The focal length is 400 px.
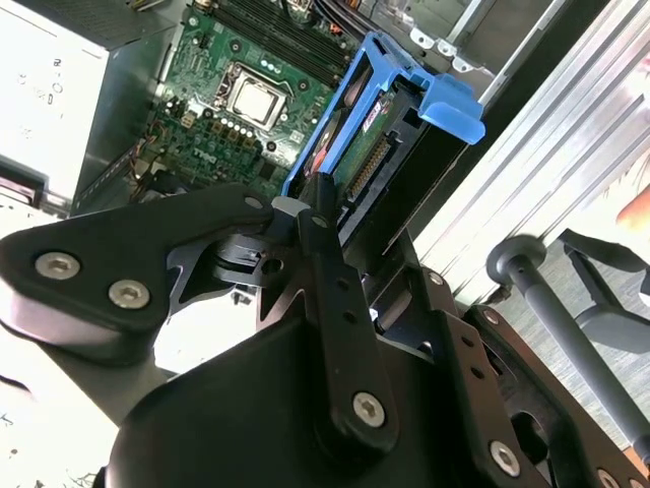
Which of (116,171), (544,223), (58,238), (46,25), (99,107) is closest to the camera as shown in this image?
(58,238)

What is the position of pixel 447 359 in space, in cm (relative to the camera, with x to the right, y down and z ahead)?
(2.7, 2.6, 8.9)

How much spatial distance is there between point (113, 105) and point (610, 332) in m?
0.948

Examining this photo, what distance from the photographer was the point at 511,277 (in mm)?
543

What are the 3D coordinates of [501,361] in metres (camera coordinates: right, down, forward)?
(0.048, 0.033, 0.109)

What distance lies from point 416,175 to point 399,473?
9.7 cm

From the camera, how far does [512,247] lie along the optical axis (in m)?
0.538

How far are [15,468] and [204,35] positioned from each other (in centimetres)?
269.1

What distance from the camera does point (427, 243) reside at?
1.779 feet

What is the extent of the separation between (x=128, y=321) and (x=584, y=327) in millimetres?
926

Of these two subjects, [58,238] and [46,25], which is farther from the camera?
[46,25]

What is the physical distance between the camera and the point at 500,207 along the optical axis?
51.3 centimetres

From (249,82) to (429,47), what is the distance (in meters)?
0.203

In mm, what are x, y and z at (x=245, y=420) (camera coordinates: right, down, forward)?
(-12, 28, 63)

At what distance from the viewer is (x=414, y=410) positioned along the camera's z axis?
0.259 feet

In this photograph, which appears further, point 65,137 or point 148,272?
point 65,137

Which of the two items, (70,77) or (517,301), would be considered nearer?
(70,77)

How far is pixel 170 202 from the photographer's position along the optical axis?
9.6 cm

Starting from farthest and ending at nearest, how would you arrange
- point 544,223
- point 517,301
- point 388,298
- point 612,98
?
point 517,301, point 544,223, point 612,98, point 388,298

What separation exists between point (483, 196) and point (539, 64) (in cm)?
26.4

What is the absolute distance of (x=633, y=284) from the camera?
154.2 cm

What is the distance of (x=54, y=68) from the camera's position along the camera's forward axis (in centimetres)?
26.7

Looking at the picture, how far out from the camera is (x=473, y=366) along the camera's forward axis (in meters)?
0.088
